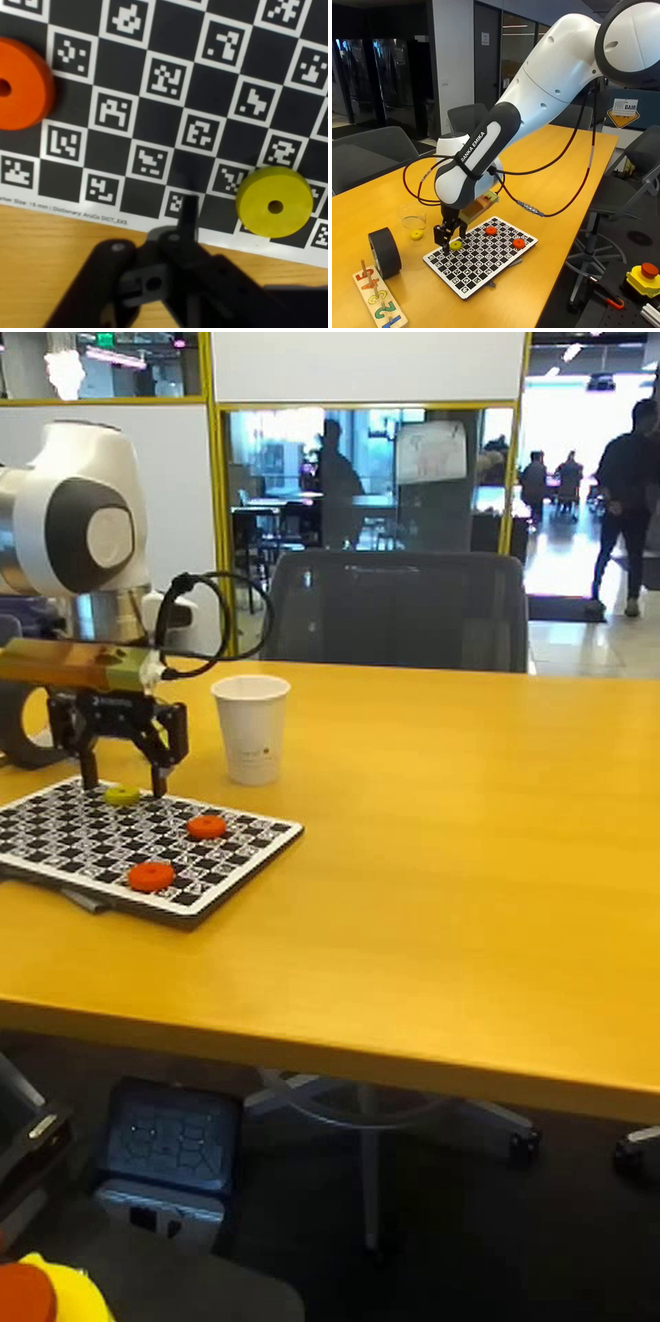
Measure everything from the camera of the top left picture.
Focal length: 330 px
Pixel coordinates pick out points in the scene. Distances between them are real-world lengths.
The distance from the spot at (325, 242) to the spot at (214, 16) is 12.7 centimetres.
The depth of the spot at (325, 242) exceeds that of the spot at (43, 101) by 2.5 centimetres.
From the spot at (160, 174) to the spot at (65, 153) it is 4.5 centimetres.
From the lens, the spot at (65, 153) is about 16.4 centimetres away.
The Euclidean distance from the spot at (43, 101) to the spot at (306, 80) measures 11.0 centimetres.
The distance between the camera and the spot at (214, 16) comes out to 13.3 centimetres.
